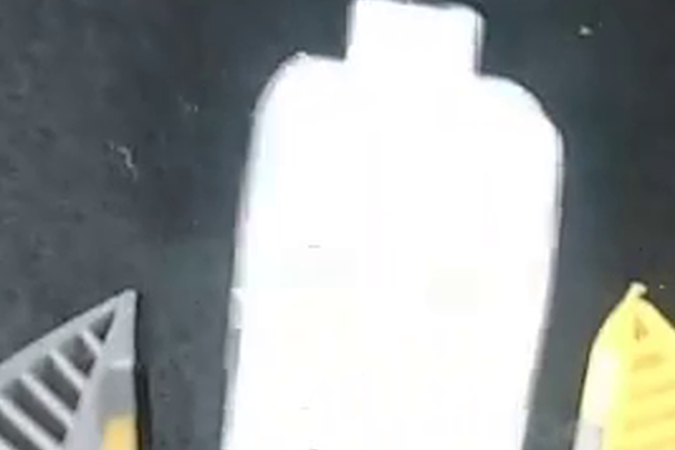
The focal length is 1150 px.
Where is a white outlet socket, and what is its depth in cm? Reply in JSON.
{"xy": [388, 297], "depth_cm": 11.4}
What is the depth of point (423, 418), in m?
0.116
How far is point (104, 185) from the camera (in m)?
0.135
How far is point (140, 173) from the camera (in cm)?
13.5
